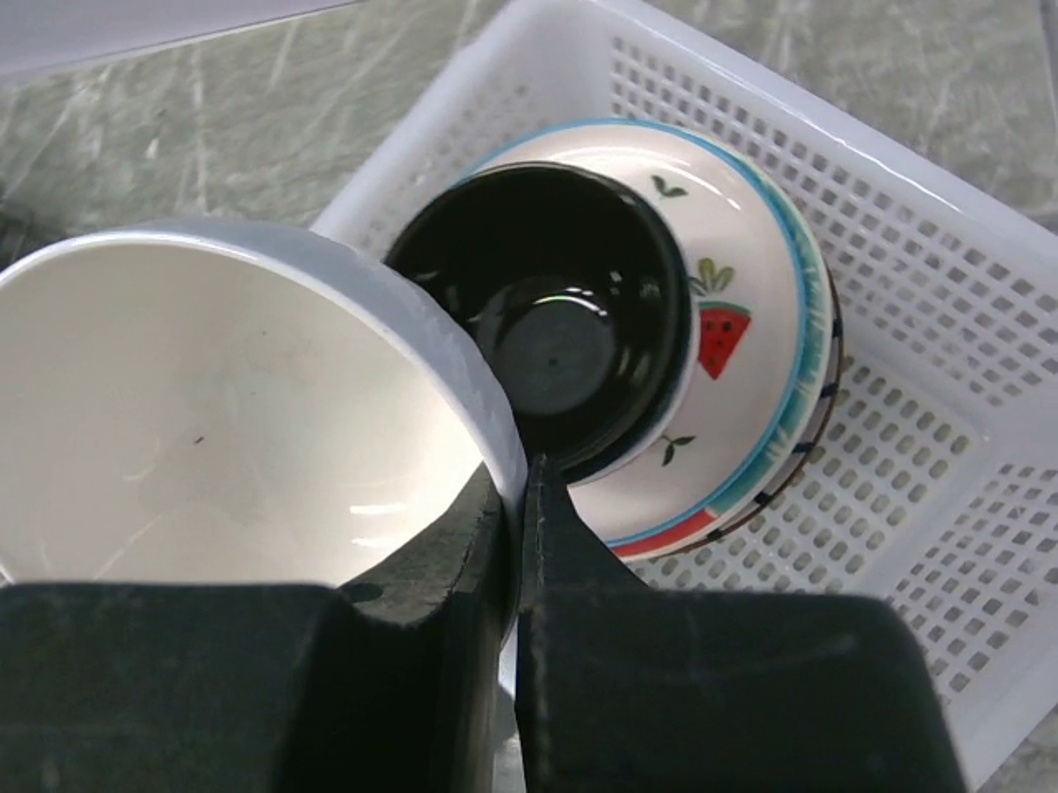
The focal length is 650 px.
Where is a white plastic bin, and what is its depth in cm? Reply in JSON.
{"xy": [923, 508], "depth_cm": 32.0}
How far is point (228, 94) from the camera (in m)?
0.496
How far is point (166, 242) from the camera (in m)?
0.107
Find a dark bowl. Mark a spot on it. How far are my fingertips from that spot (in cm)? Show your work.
Where the fingertips would meet: at (518, 474), depth ~ 14.9 cm
Dark bowl: at (546, 256), depth ~ 24.9 cm
Ahead = object depth - fingertip depth = 24.9 - 14.9 = 10.0 cm
Right of the fingertips ~ 0.7 cm
Down from the fingertips ~ -7.1 cm
Total distance = sqrt(ahead**2 + right**2 + down**2) = sqrt(10.0**2 + 0.7**2 + (-7.1)**2) = 12.3 cm
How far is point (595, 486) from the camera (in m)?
0.297
